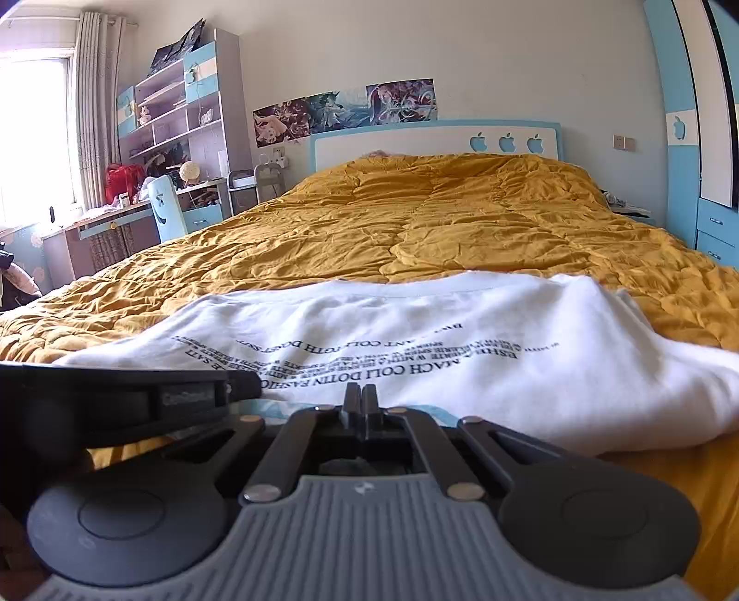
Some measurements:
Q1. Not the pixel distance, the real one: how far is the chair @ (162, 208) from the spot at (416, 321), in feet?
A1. approx. 4.9 feet

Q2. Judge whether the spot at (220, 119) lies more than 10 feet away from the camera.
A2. no

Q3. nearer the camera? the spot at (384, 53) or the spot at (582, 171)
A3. the spot at (582, 171)

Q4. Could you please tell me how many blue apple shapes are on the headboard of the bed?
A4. Three apple shapes

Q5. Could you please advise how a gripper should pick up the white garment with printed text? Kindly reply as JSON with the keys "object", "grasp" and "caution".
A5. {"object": "white garment with printed text", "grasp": "pinch a raised fold of the fabric and lift slowly", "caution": "avoid catching the yellow bedspread underneath"}

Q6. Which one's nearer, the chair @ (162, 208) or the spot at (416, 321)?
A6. the spot at (416, 321)

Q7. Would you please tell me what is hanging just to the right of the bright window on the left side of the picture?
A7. A grey curtain

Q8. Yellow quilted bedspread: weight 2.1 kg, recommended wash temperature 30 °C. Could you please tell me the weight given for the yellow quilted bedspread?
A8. 2.1 kg

